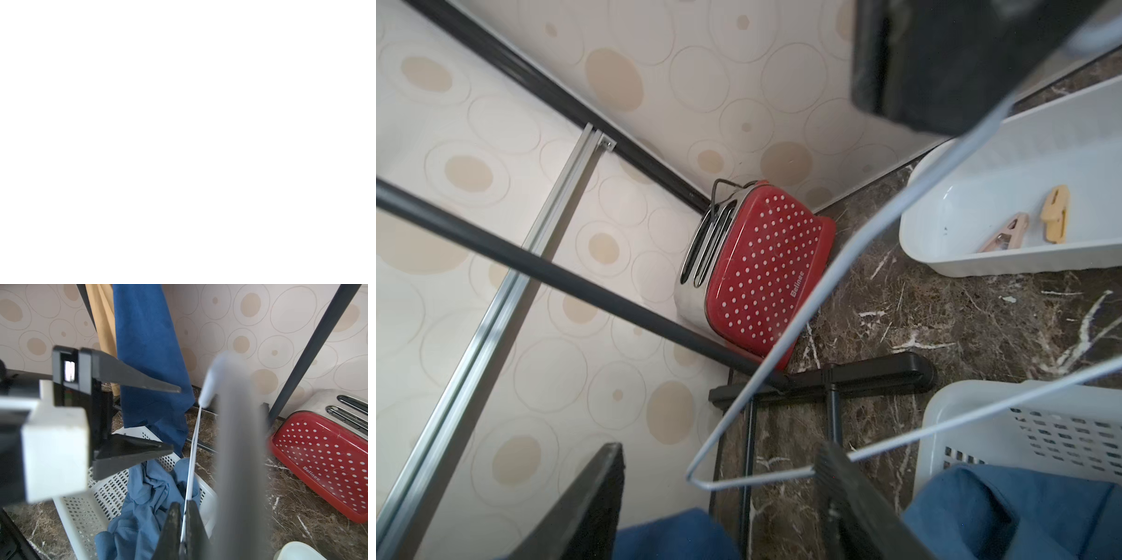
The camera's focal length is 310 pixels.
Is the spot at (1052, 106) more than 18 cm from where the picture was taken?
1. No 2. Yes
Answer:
2
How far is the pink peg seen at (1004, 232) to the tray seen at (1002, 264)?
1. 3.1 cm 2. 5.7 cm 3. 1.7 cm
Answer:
2
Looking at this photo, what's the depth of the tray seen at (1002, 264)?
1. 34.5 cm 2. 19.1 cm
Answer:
1
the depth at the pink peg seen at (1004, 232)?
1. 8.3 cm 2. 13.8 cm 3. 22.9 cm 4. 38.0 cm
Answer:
4
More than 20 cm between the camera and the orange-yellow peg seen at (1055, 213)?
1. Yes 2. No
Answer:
1
